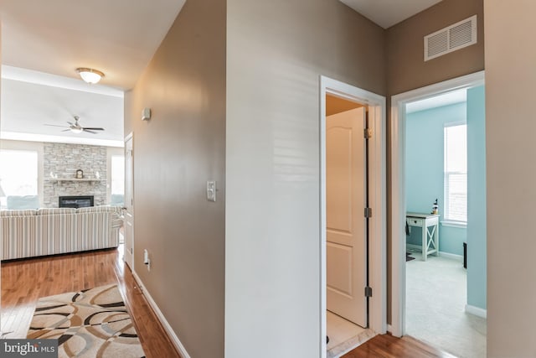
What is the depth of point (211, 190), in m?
1.642
